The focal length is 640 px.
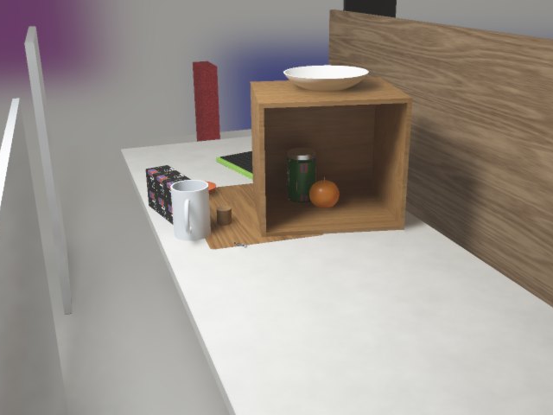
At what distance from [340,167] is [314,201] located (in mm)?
168

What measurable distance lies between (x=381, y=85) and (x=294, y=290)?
22.10 inches

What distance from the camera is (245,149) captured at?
2054 millimetres

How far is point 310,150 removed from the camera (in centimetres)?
154.0

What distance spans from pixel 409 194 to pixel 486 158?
0.373m

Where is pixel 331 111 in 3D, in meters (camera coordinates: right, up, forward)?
(0.134, 0.233, 1.567)

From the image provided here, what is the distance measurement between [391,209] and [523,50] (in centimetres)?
43.2

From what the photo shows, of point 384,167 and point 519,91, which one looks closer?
point 519,91

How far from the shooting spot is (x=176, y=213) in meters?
1.360

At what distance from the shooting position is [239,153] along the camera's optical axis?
6.379 ft

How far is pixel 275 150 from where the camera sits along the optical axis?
62.42 inches

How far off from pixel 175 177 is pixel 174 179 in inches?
0.51

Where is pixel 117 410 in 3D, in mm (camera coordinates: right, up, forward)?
(-573, -728, 2286)

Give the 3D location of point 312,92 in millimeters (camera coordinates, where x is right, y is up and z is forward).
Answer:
(78, 250, 1390)

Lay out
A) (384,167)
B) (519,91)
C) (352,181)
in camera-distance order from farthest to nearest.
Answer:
1. (352,181)
2. (384,167)
3. (519,91)

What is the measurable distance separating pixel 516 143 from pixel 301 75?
0.493 meters

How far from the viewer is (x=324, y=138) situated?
1589 mm

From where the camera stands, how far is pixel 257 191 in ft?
4.814

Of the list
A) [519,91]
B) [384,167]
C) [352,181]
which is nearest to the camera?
[519,91]

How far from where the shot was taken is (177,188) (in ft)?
4.575

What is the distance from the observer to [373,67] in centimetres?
191.6
